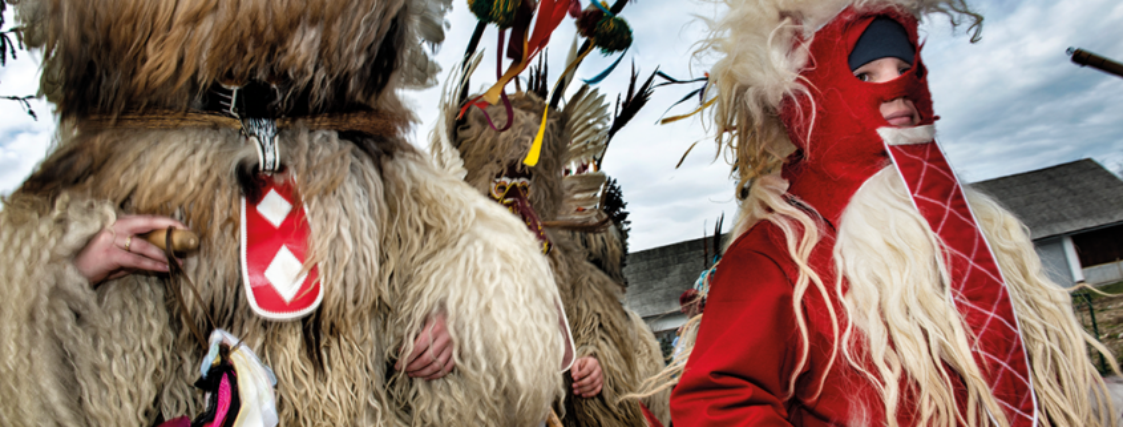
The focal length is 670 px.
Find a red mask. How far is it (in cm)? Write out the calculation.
Location: (844, 115)
Opposite edges: (815, 208), (881, 11)
Size in the image = √((881 - 815)² + (208 - 11)²) = 208 px
Real size ≈ 30.0 cm
Depth = focal length · real size / size in the image = 670 · 30.0 / 208 = 96.6 cm
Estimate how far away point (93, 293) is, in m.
0.831
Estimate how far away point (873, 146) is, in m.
0.939
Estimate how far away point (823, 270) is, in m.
0.945
